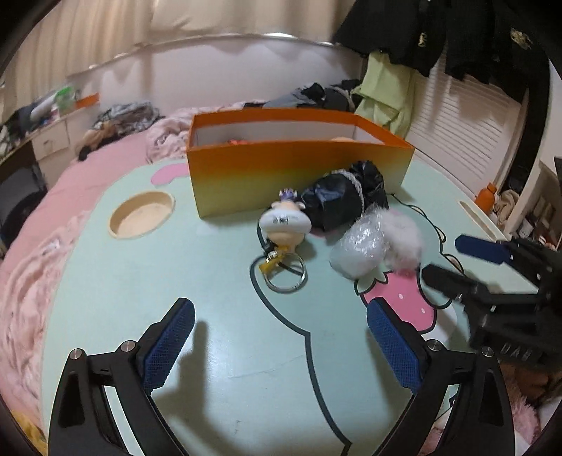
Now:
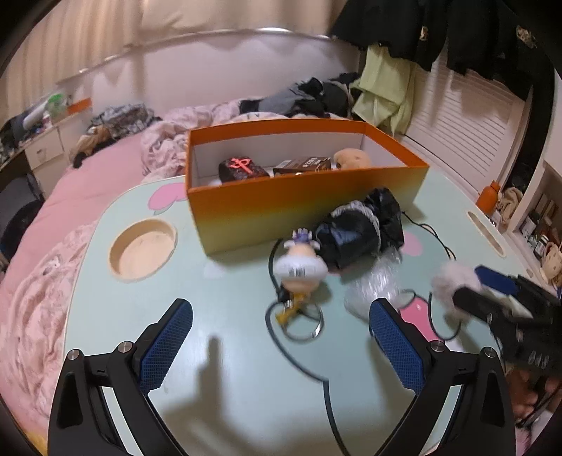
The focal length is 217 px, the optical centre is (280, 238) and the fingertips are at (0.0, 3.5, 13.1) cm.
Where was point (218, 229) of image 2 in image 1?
[213, 192]
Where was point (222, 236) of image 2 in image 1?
[216, 199]
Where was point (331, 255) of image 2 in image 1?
[316, 217]
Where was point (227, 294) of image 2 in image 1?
[216, 250]
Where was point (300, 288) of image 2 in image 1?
[283, 238]
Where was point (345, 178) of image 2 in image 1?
[331, 148]
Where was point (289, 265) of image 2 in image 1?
[273, 214]
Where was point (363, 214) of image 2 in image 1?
[345, 176]
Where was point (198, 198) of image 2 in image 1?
[197, 157]
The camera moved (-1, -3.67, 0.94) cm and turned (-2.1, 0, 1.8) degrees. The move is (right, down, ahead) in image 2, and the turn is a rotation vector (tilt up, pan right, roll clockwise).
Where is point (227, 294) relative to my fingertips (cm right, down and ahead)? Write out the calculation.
Same point in image 1: (216, 250)
Lens distortion: small
Without the rotation = (216, 250) rotated by (2.1, 0, -1.8) degrees = (216, 244)
Disparity in y = 244 - 294 = -50 px
Pixels from centre = 244 - 238 = 6 px
Depth = (focal length × move down - pixels from centre × move ahead) / disparity = (217 × (-3.67) - 6 × 0.94) / (-50) = (-796.39 - 5.64) / (-50) = -802.03 / (-50) = 16.0 cm
Right of the camera ≈ -4.1 cm
Down from the camera ≈ 4.3 cm
Offset = (right, down, depth) - fingertips = (-4.1, 4.3, 16.0) - (0.0, 3.5, 13.1) = (-4.1, 0.8, 2.9) cm
If I closed now, would that point be between the fingertips? no
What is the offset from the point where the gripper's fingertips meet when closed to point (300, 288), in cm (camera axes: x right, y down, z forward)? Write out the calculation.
Same point in image 1: (283, 238)
Lens distortion: small
Without the rotation = (283, 238) rotated by (2.1, 0, -1.8) degrees = (283, 230)
Disparity in y = 230 - 288 = -58 px
Pixels from centre = 230 - 238 = -8 px
Depth = (focal length × move down - pixels from centre × move ahead) / disparity = (217 × (-3.67) - (-8) × 0.94) / (-58) = (-796.39 - (-7.52)) / (-58) = -788.87 / (-58) = 13.6 cm
Right of the camera = (x - centre x) × depth / focal length = (300 - 280) × 13.6 / 217 = 1.3 cm
Down from the camera = (y - centre y) × depth / focal length = (288 - 238) × 13.6 / 217 = 3.1 cm
Offset = (right, down, depth) - fingertips = (1.3, 3.1, 13.6) - (0.0, 3.5, 13.1) = (1.3, -0.4, 0.5) cm
If I closed now, would that point be between the fingertips? maybe
